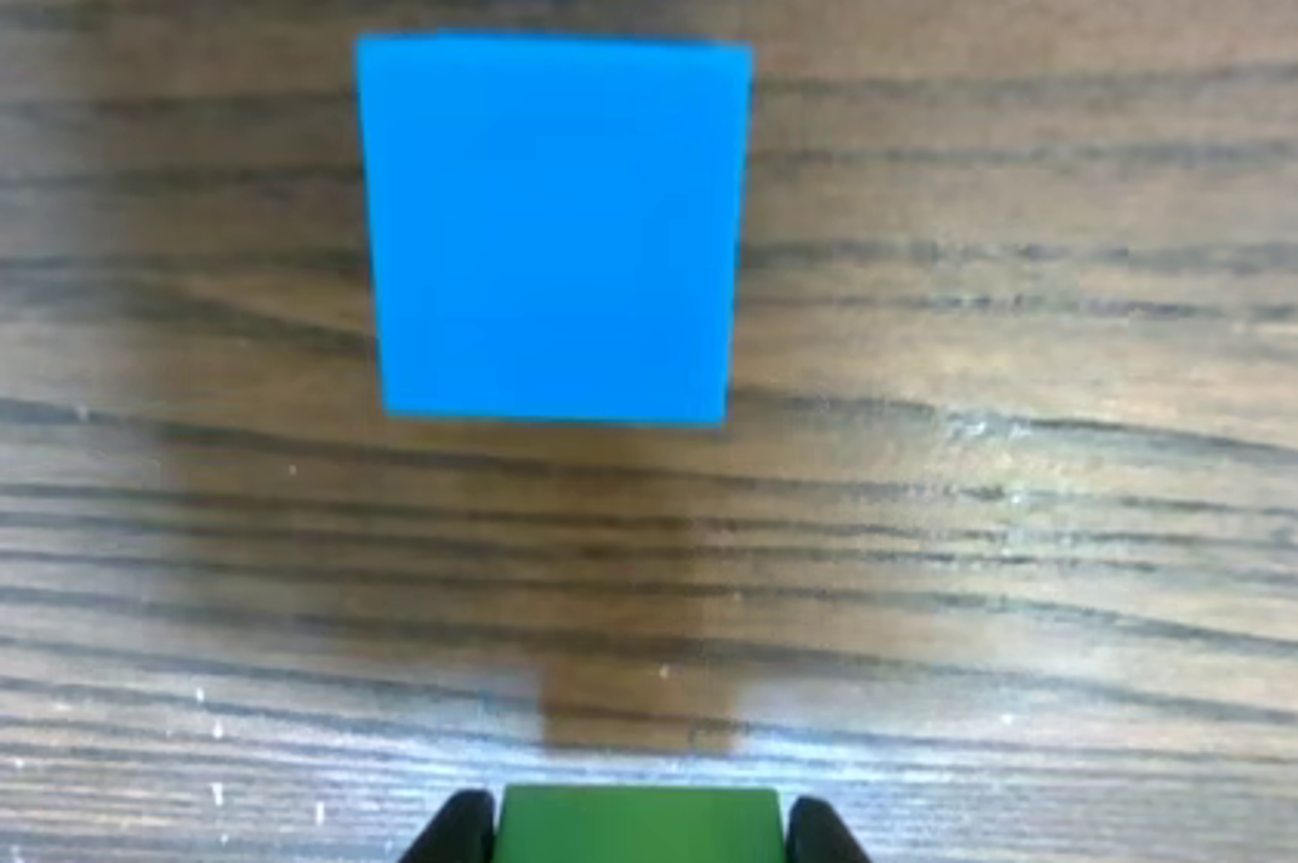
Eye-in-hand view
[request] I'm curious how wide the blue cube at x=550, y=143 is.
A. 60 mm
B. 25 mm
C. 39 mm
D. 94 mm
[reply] B
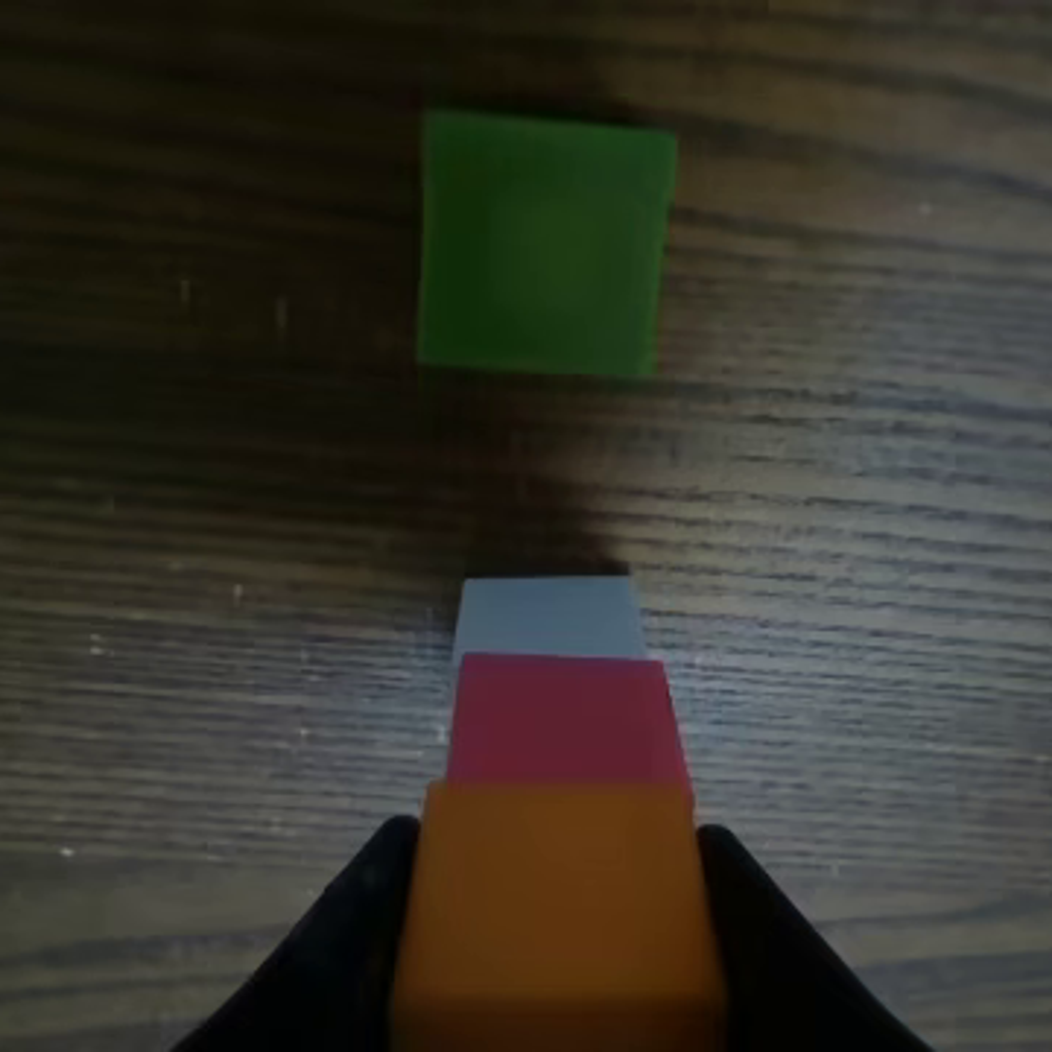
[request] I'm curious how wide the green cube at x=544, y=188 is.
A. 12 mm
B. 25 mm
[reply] B
